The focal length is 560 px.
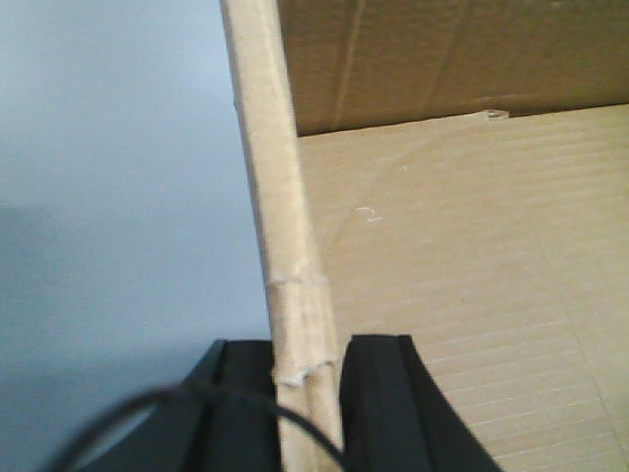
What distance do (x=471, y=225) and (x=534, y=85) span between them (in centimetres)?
9.3

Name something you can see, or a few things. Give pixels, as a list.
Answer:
- thin black cable (104,419)

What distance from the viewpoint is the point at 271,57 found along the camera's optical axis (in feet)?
0.349

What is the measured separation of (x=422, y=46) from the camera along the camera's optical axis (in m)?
0.279

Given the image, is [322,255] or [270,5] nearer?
[270,5]

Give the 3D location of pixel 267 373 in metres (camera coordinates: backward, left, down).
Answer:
(-0.094, 0.008, 0.023)

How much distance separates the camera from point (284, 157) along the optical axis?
10.0cm

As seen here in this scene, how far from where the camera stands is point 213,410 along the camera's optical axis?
0.085m

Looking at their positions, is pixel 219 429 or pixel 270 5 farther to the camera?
pixel 270 5

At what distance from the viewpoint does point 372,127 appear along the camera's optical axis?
0.338 metres

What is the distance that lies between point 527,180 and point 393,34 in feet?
0.430

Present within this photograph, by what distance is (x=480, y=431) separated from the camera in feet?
0.906

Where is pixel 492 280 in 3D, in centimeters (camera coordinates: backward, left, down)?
(-30.8, -9.7, 2.4)

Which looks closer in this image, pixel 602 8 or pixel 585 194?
pixel 602 8

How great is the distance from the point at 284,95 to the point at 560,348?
24.9cm

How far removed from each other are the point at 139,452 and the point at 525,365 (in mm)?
258

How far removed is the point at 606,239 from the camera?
0.327 m

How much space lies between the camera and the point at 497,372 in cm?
28.8
